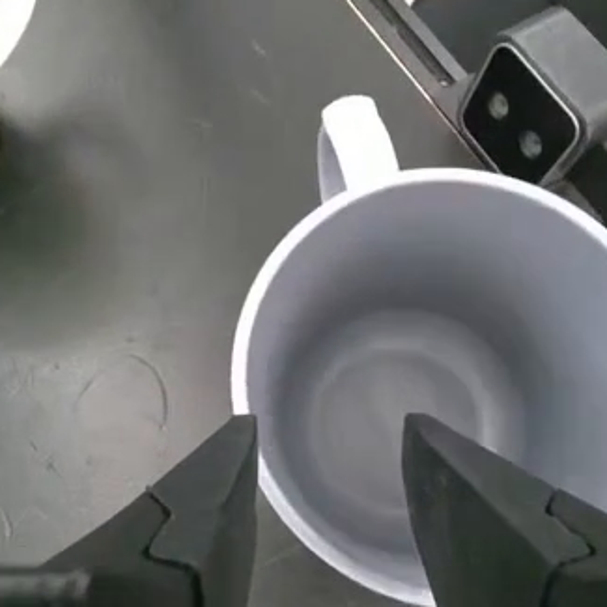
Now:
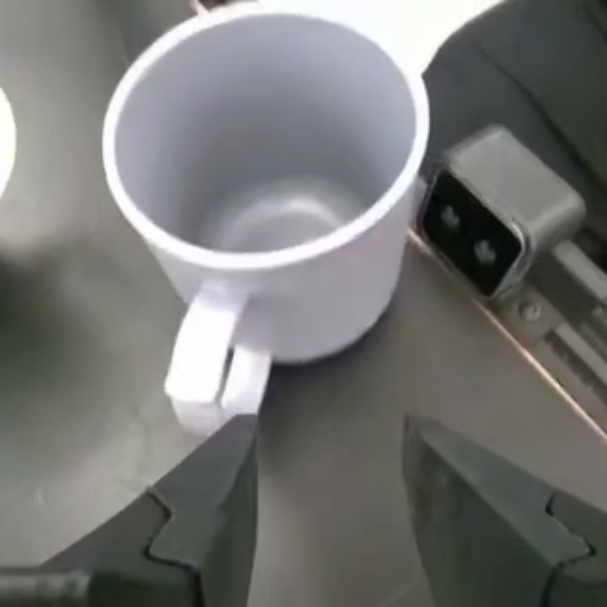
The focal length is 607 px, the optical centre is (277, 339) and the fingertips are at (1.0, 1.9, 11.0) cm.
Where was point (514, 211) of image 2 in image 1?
[572, 96]
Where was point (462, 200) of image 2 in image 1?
[516, 84]
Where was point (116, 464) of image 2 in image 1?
[128, 346]
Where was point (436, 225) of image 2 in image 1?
[479, 115]
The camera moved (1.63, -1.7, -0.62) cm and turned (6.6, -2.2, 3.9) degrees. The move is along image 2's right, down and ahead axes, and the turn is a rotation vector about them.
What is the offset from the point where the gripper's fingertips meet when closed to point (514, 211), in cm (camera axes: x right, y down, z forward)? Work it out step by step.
Match in image 1: (572, 96)
Lens distortion: small
Corrected for the turn = (572, 96) rotated by (-6.6, 2.2, -3.9) degrees = (574, 151)
Disparity in x = 574 - 514 = 60 px
Pixels from centre = 574 - 277 = 297 px
Depth = (focal length * move right - pixels from centre * move ahead) / disparity = (607 * 1.63 - 297 * (-0.62)) / 60 = (989.41 - (-184.14)) / 60 = 1173.55 / 60 = 19.6 cm
Right of the camera = (x - centre x) * depth / focal length = (514 - 277) * 19.6 / 607 = 7.7 cm
Down from the camera = (y - centre y) * depth / focal length = (211 - 339) * 19.6 / 607 = -4.1 cm
Offset = (right, down, depth) - fingertips = (7.7, -4.1, 19.6) - (1.0, 1.9, 11.0) = (6.7, -6.0, 8.6) cm
Between the fingers? no
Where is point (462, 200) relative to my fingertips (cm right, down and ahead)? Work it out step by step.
Match in image 1: (516, 84)
Lens distortion: small
Corrected for the turn = (516, 84) rotated by (-6.6, 2.2, -3.9) degrees = (517, 144)
Disparity in y = 144 - 200 = -56 px
Pixels from centre = 144 - 339 = -195 px
Depth = (focal length * move down - pixels from centre * move ahead) / disparity = (607 * (-1.7) - (-195) * (-0.62)) / (-56) = (-1031.9 - 120.9) / (-56) = -1152.8 / (-56) = 20.6 cm
Right of the camera = (x - centre x) * depth / focal length = (462 - 277) * 20.6 / 607 = 6.3 cm
Down from the camera = (y - centre y) * depth / focal length = (200 - 339) * 20.6 / 607 = -4.7 cm
Offset = (right, down, depth) - fingertips = (6.3, -4.7, 20.6) - (1.0, 1.9, 11.0) = (5.3, -6.6, 9.6) cm
Between the fingers? no
